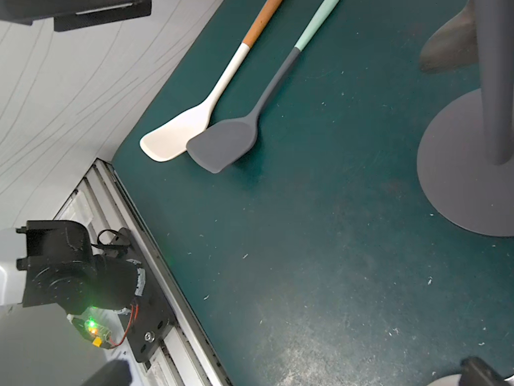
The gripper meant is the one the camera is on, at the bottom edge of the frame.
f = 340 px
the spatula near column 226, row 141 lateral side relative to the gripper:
Left
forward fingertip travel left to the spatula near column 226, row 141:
15.2 in
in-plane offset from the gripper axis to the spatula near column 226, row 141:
Left 3.6 in, down 2.7 in
